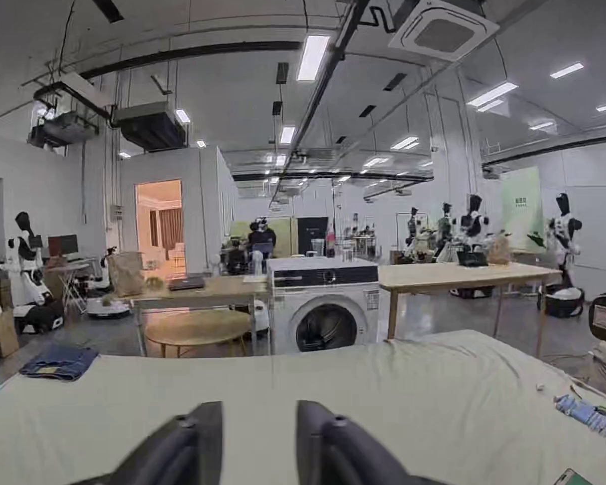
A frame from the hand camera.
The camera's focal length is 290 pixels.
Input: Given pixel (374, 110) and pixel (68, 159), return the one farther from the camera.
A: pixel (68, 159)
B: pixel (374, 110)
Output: B
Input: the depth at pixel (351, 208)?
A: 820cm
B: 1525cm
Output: A
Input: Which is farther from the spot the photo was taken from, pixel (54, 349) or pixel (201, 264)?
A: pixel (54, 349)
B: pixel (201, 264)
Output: B
